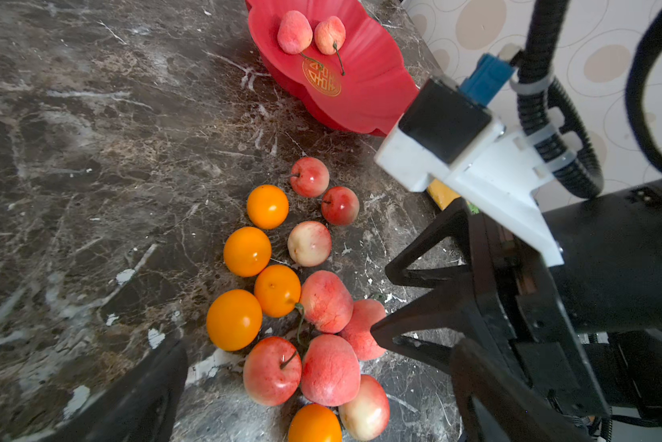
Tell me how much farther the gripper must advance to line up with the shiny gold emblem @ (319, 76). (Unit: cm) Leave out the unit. 32
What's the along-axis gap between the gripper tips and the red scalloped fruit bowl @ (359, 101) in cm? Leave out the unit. 33
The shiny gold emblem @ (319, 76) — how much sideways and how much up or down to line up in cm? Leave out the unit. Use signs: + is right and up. [+0, +6]
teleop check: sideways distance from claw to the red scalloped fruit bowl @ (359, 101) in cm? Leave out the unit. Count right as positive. +6
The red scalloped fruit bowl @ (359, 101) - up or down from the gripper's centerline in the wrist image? up
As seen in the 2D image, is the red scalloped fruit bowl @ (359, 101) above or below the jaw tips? above
